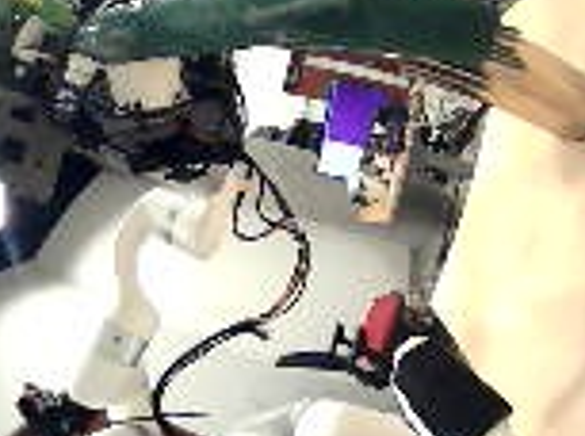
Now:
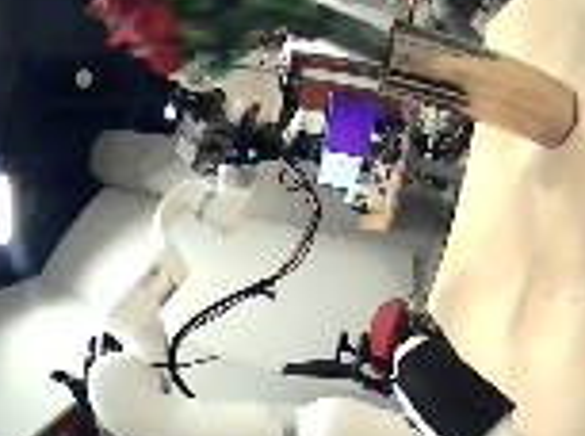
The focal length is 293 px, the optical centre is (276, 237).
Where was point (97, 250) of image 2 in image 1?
[93, 235]
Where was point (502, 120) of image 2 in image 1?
[519, 115]
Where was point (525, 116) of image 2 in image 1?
[544, 112]
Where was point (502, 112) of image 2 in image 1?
[520, 107]
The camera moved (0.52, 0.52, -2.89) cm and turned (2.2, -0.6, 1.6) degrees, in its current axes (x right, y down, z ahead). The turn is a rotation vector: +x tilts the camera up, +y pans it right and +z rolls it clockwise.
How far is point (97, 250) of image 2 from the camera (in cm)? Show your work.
In image 1: (93, 235)
Lens distortion: too large to triangulate
Depth ≈ 283.8 cm
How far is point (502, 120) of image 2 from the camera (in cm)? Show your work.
In image 1: (519, 115)
Lens distortion: too large to triangulate
Depth ≈ 36.6 cm
